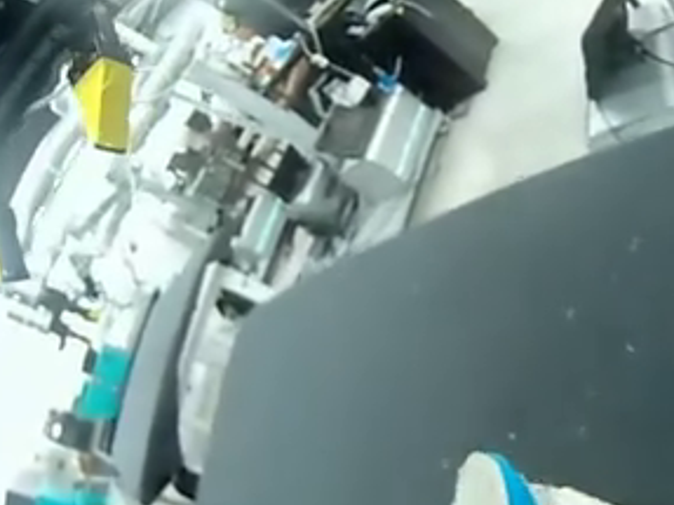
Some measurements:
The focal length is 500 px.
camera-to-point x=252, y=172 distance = 3.87 m.
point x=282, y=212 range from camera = 3.24 m.
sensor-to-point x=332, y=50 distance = 2.13 m.
